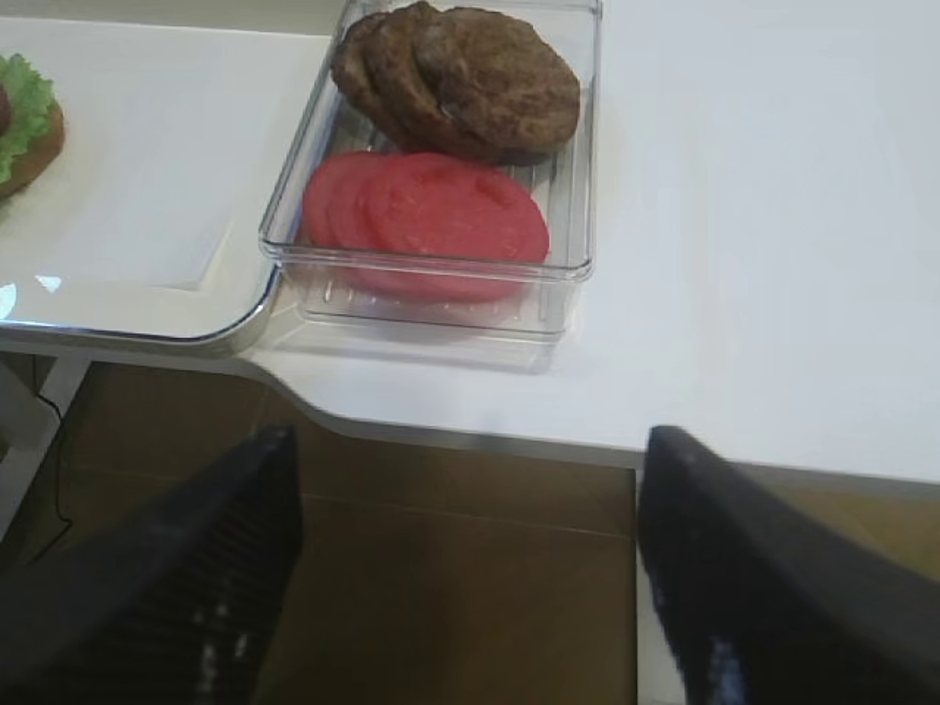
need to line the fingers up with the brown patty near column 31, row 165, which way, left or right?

Left

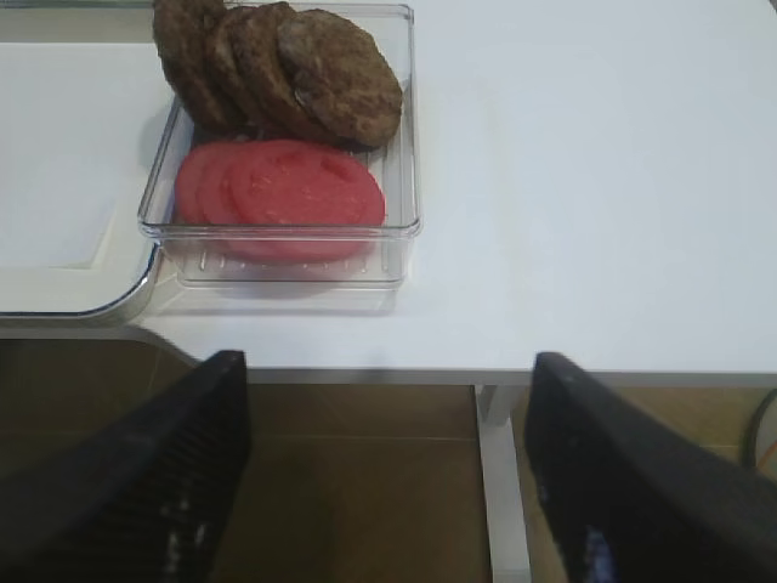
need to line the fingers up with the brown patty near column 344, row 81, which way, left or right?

Left

